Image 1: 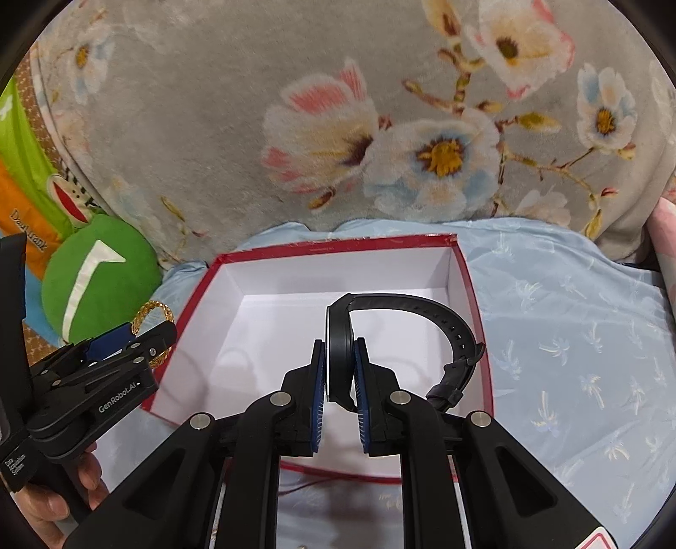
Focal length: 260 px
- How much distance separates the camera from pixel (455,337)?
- About 12.1 centimetres
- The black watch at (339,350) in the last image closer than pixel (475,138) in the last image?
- Yes
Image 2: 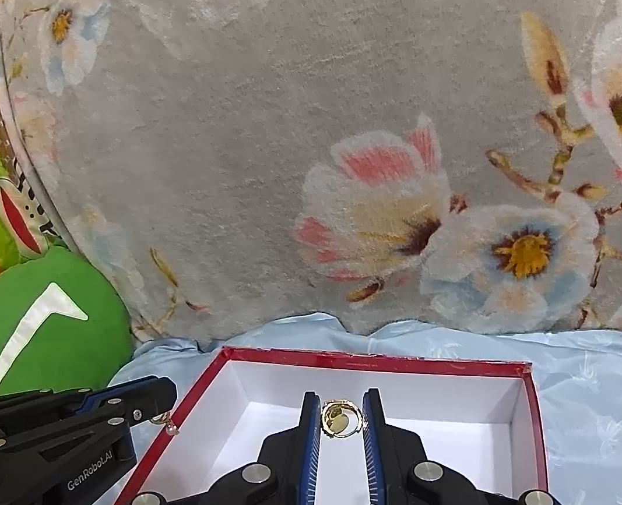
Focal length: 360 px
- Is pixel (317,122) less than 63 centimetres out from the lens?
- Yes
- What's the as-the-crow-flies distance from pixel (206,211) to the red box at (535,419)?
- About 41.6 centimetres
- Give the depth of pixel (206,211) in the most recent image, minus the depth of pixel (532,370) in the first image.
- 19.7 centimetres
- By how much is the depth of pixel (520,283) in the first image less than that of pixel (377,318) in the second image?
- 15.5 centimetres
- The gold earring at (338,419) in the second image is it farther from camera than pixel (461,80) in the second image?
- No
